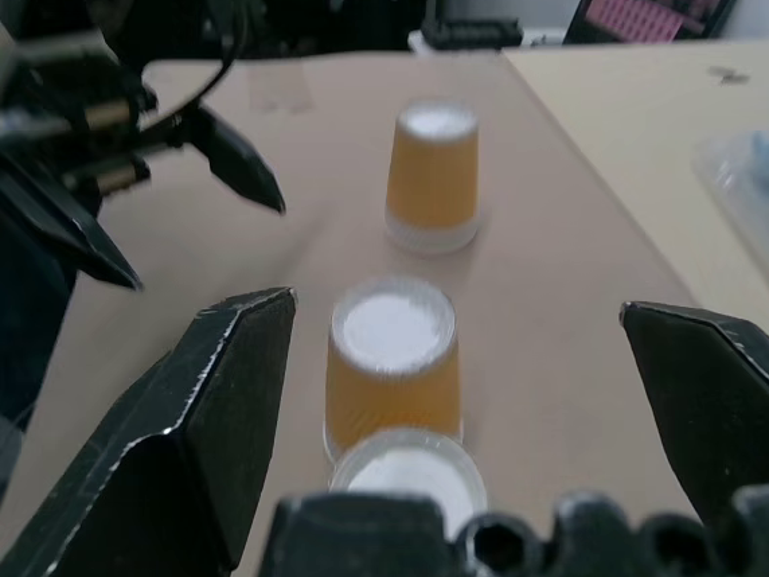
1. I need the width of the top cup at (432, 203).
Approximately 5.8cm.
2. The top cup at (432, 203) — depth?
I'd estimate 34.5cm.
